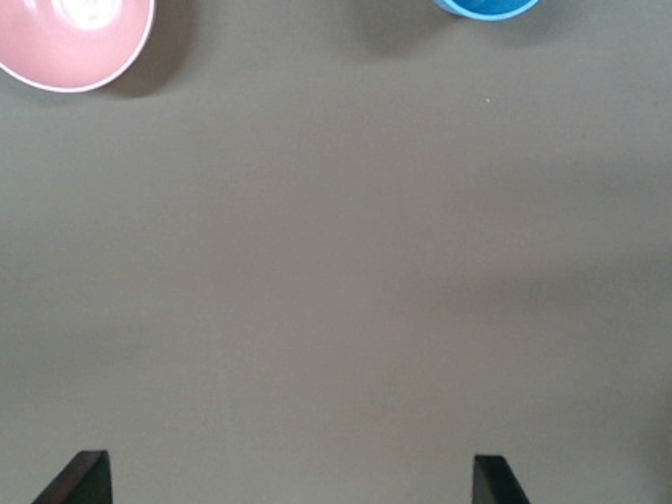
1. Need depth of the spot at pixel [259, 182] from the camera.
50.8 cm
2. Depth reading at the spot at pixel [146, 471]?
58.5 cm
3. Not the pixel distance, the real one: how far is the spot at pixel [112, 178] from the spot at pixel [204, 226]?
8.5 cm
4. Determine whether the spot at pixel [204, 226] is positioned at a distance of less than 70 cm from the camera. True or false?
true
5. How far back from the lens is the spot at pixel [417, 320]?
54.0 cm
